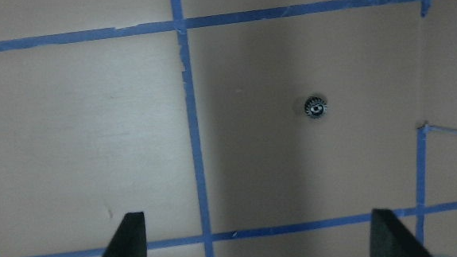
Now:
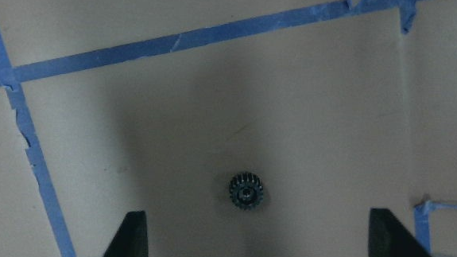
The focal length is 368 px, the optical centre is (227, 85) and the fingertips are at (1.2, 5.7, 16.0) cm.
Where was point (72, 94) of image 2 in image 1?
[216, 38]
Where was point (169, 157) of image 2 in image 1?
[270, 83]
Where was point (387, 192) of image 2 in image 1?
[402, 116]
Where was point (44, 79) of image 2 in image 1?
[201, 27]
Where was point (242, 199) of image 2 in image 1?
[313, 112]
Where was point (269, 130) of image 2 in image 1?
[334, 70]
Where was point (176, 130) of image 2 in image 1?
[277, 66]
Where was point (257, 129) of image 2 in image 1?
[327, 70]
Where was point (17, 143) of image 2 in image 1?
[178, 67]
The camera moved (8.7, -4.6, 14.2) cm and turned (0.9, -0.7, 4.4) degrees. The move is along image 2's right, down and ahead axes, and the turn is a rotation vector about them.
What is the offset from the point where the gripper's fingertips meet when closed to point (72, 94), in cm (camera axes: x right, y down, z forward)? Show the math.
Same point in image 1: (216, 38)
Lens distortion: small
Without the rotation = (216, 38) rotated by (-0.9, 0.7, -4.4) degrees = (217, 45)
Parallax in x = 217 − 72 = 145 px
Pixels from centre = 217 − 227 = -10 px
Depth = (focal length × move right − pixels from centre × move ahead) ÷ parallax = (368 × 8.7 − (-10) × 14.2) ÷ 145 = (3201.6 − (-142)) ÷ 145 = 3343.6 ÷ 145 = 23.1 cm
Right of the camera = (x − centre x) × depth ÷ focal length = (72 − 227) × 23.1 ÷ 368 = -9.7 cm
Down from the camera = (y − centre y) × depth ÷ focal length = (94 − 85) × 23.1 ÷ 368 = 0.6 cm
From the fingertips = (right, down, depth) − fingertips = (-9.7, 0.6, 23.1) − (1.2, 5.7, 16.0) = (-10.9, -5.1, 7.1) cm
Between the fingers? no
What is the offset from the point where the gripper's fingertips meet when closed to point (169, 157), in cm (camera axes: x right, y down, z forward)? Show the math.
Same point in image 1: (270, 83)
Lens distortion: small
Without the rotation = (270, 83) rotated by (-0.9, 0.7, -4.4) degrees = (274, 85)
Parallax in x = 274 − 169 = 105 px
Pixels from centre = 274 − 227 = 47 px
Depth = (focal length × move right − pixels from centre × move ahead) ÷ parallax = (368 × 8.7 − 47 × 14.2) ÷ 105 = (3201.6 − 667.4) ÷ 105 = 2534.2 ÷ 105 = 24.1 cm
Right of the camera = (x − centre x) × depth ÷ focal length = (169 − 227) × 24.1 ÷ 368 = -3.8 cm
Down from the camera = (y − centre y) × depth ÷ focal length = (157 − 85) × 24.1 ÷ 368 = 4.7 cm
From the fingertips = (right, down, depth) − fingertips = (-3.8, 4.7, 24.1) − (1.2, 5.7, 16.0) = (-5.0, -1.0, 8.1) cm
Between the fingers? no
